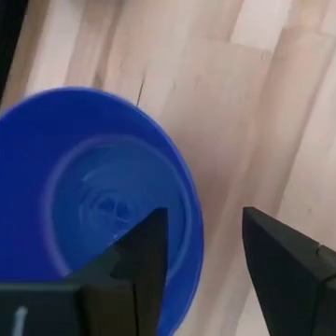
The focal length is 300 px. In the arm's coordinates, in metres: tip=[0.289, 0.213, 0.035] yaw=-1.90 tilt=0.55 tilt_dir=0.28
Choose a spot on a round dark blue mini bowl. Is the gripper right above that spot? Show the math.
Round dark blue mini bowl: pixel (79, 211)
Going straight down, the gripper lands at: (227, 217)
Offset right in the image ≈ -0.077 m
Offset up in the image ≈ 0.002 m
Image right, in the arm's axes = (cos(yaw), sin(yaw)) = (cos(-1.90), sin(-1.90)) = (-0.323, -0.946)
Image up, in the arm's axes = (-sin(yaw), cos(yaw)) = (0.946, -0.323)
Move = offset right · image right + offset up · image up = -0.077 · (-0.323, -0.946) + 0.002 · (0.946, -0.323) = (0.027, 0.072) m
Goal = tip + move = (0.289, 0.213) + (0.027, 0.072) = (0.316, 0.285) m
Distance to move = √(0.027² + 0.072²) = 0.077 m
Lined up (within 0.02 m)? 0.077 ≥ 0.02, so no
